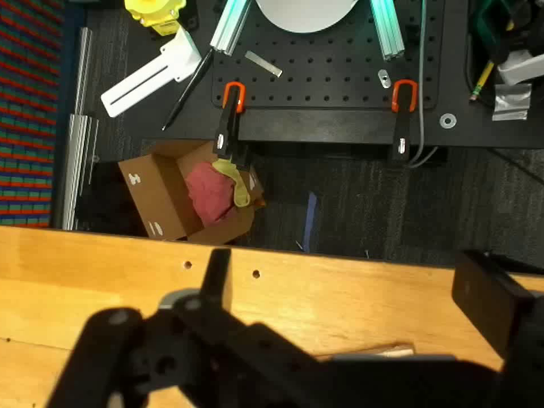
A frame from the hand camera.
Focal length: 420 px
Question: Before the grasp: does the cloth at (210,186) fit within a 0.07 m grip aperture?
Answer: no

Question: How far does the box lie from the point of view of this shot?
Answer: 1.19 m

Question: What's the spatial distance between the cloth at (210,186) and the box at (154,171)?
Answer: 0.18 m

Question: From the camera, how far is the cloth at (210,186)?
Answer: 1.30 m

